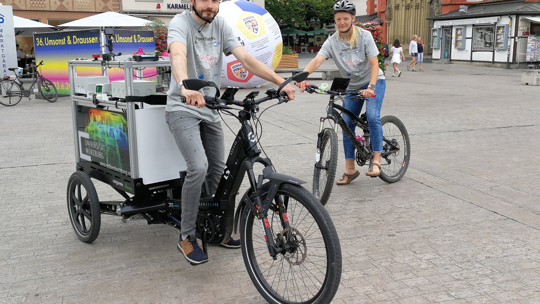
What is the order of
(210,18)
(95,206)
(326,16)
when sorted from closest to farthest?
(210,18) < (95,206) < (326,16)

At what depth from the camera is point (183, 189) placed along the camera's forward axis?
3.50 meters

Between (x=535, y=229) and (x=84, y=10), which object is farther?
(x=84, y=10)

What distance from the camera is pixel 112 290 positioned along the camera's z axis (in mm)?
3472

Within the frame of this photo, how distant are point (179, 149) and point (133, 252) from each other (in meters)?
1.01

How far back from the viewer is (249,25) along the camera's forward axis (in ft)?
47.2

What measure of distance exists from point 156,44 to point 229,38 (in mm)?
14611

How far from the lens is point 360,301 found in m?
3.27

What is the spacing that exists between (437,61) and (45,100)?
2577 cm

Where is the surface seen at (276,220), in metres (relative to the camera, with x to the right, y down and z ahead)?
(0.04, 0.38, 3.13)

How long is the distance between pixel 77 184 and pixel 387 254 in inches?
96.3

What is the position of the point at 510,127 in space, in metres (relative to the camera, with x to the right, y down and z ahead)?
(4.01, -0.40, 9.35)

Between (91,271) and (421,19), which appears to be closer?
(91,271)

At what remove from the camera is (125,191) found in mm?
4320

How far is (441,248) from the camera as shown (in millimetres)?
4111

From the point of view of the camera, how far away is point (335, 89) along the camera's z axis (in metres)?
5.24

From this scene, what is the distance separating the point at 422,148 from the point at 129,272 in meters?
5.16

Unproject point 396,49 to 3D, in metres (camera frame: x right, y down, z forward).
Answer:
(5.51, -4.44, 24.16)

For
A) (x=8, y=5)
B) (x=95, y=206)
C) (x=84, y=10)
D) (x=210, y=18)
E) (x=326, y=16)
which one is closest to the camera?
(x=210, y=18)

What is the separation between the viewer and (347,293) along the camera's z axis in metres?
3.38

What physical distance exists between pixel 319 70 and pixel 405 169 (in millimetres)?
18875

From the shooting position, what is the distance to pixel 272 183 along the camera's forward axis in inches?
120

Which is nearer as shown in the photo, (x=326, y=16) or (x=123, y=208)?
(x=123, y=208)
